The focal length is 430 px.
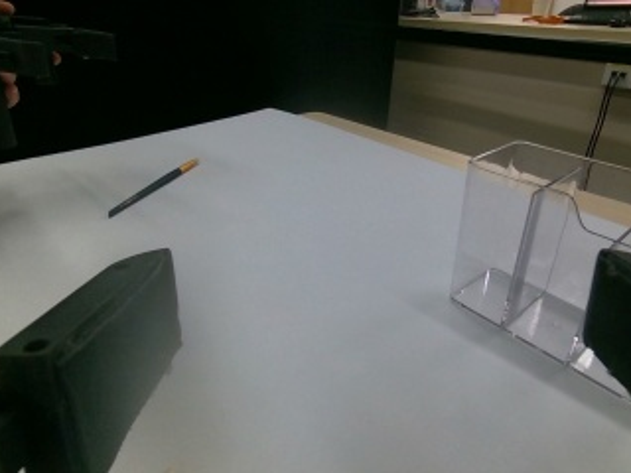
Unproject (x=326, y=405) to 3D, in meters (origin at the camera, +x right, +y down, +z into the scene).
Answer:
(0.006, 0.088, 0.225)

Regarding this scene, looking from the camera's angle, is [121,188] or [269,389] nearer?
[269,389]

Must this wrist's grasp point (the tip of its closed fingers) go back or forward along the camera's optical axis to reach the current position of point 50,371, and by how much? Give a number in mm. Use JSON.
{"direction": "back", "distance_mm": 57}

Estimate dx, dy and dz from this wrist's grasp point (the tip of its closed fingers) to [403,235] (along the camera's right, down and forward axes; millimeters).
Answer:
(62, -7, 260)

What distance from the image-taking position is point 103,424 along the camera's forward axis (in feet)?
0.208

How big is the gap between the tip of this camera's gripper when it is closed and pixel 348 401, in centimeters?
14.0

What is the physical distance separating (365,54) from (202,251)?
1158mm

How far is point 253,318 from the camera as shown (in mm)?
286

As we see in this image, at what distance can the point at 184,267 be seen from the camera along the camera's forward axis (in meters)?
0.341

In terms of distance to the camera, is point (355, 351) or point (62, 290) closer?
point (355, 351)

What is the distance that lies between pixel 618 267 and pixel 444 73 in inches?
70.87

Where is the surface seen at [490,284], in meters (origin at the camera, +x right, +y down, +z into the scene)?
(0.110, 0.030, 0.263)

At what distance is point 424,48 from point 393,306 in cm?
168.6

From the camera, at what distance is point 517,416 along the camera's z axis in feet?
0.696

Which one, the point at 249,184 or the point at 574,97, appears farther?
the point at 574,97

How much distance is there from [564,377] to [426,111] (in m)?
1.737

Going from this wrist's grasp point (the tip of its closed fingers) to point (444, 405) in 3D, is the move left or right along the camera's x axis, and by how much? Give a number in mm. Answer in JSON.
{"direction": "right", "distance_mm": 52}

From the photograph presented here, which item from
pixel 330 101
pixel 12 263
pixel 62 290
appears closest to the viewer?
pixel 62 290

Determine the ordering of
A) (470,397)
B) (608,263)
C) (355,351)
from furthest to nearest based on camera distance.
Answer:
(355,351) > (470,397) > (608,263)

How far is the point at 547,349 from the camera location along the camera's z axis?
0.799 ft

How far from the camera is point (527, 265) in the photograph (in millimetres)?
235

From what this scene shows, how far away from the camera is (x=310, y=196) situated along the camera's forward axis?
0.448 m

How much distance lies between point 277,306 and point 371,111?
1.279 meters

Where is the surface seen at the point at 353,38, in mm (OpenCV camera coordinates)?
(117, -592, 1269)

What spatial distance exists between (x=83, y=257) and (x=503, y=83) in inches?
61.34

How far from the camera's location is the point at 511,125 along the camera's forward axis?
5.079 ft

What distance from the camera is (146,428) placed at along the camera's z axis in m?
0.219
